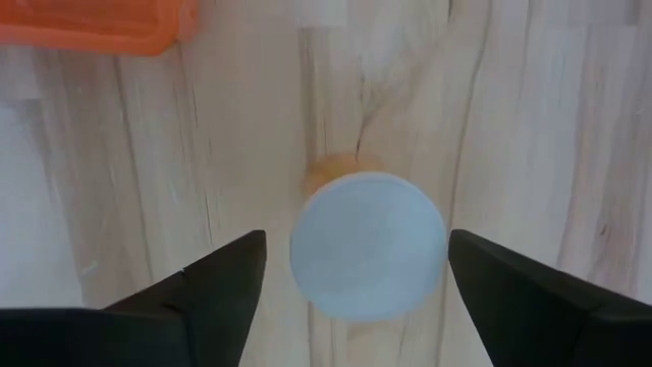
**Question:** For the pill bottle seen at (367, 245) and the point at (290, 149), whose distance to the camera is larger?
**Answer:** point at (290, 149)

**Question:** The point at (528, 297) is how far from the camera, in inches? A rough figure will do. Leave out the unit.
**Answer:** 3

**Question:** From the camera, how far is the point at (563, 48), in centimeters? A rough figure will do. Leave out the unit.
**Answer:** 15

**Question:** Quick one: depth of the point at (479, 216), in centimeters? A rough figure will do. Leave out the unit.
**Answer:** 16

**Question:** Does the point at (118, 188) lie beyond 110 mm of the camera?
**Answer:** Yes

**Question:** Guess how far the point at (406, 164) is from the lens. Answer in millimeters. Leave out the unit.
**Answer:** 156

